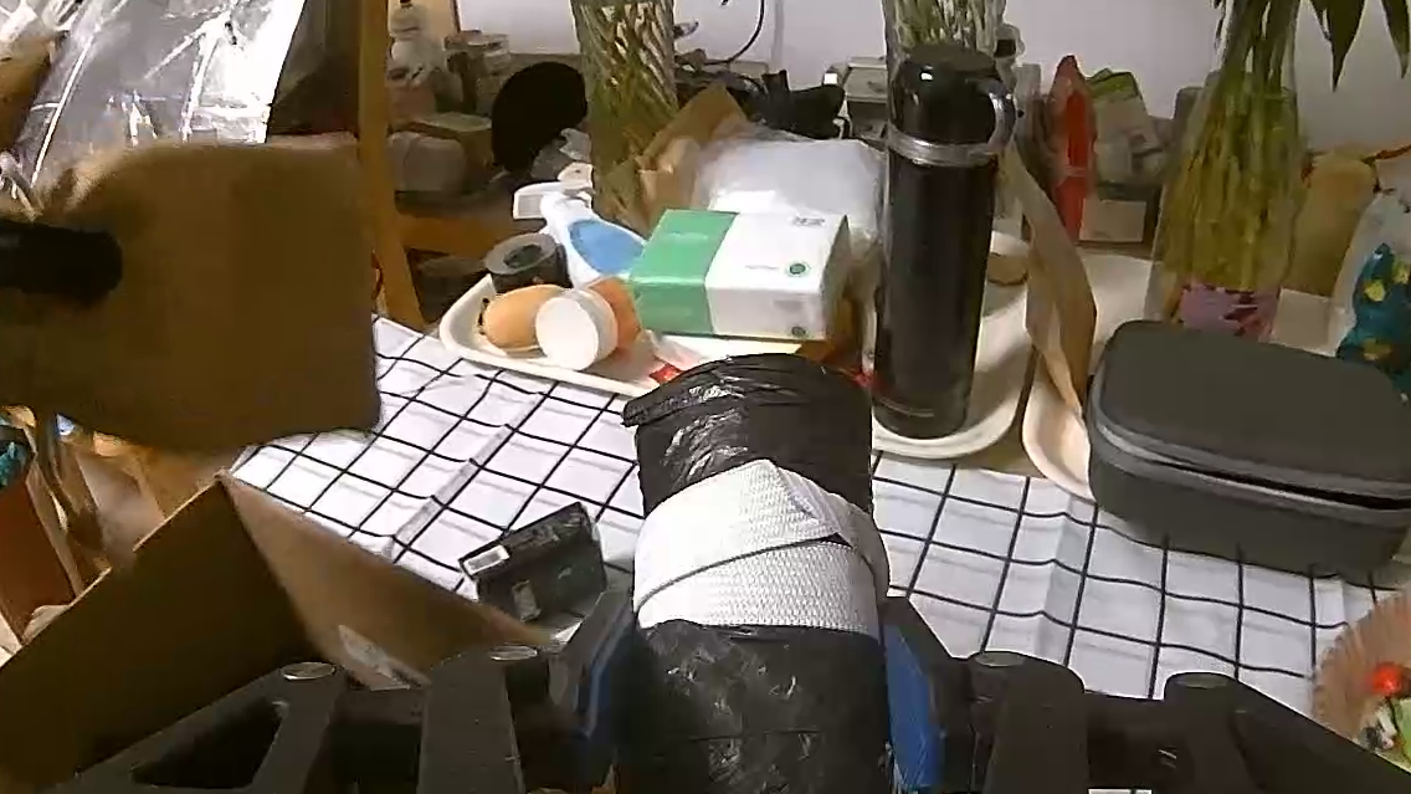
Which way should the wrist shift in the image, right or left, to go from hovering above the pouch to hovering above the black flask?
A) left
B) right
B
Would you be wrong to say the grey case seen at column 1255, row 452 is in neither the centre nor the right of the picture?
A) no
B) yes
B
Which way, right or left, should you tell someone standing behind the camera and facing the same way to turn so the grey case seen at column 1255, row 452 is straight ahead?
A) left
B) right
B
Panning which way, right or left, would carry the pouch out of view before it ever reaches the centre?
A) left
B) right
B
